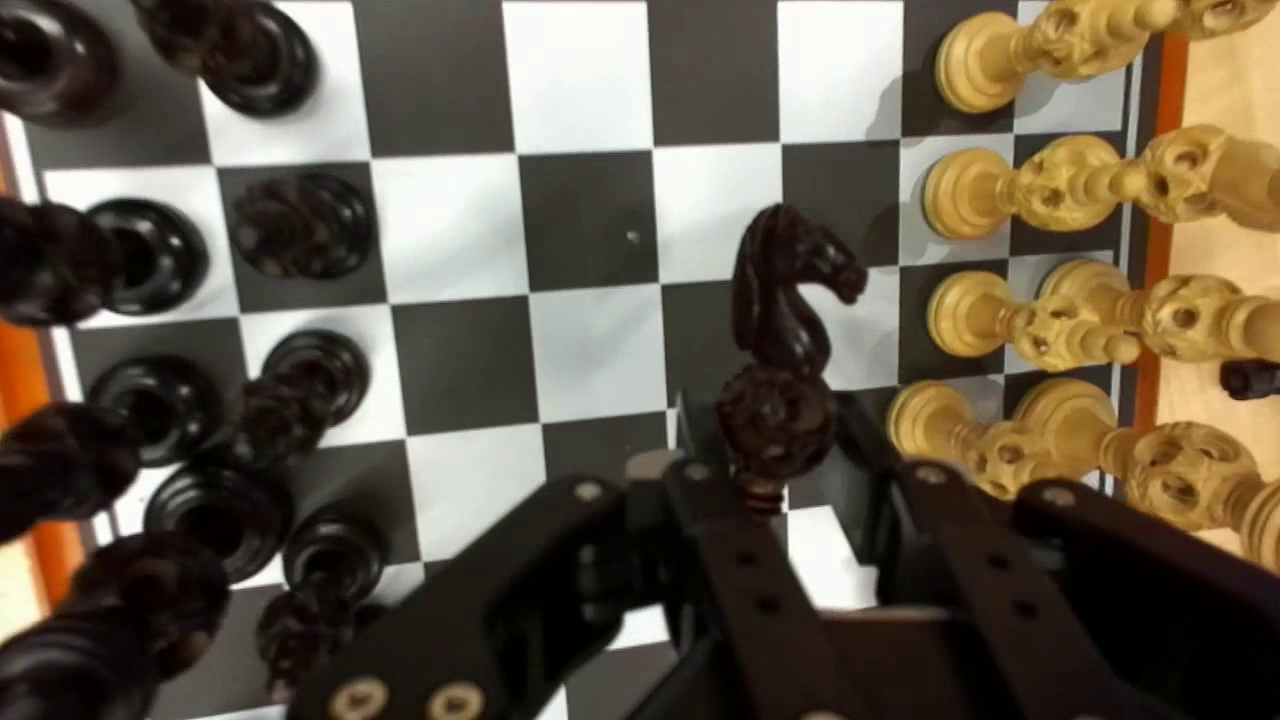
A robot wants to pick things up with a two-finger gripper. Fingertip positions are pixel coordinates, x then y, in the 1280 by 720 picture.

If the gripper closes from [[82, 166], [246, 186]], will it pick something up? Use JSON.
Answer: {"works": false, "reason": "misses"}

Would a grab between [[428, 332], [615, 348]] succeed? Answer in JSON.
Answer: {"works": false, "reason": "misses"}

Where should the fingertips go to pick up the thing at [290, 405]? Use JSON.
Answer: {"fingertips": [[242, 330], [369, 451]]}

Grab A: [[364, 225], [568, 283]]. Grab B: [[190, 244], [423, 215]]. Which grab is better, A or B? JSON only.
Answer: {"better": "B", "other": "finger_hits_object"}

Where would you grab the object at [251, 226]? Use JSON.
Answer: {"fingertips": [[225, 224], [392, 234]]}

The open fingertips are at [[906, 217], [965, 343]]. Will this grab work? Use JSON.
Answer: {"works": false, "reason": "misses"}

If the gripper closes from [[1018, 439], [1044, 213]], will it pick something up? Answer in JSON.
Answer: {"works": true}

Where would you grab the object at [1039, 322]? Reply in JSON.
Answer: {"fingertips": [[997, 371], [1073, 284]]}

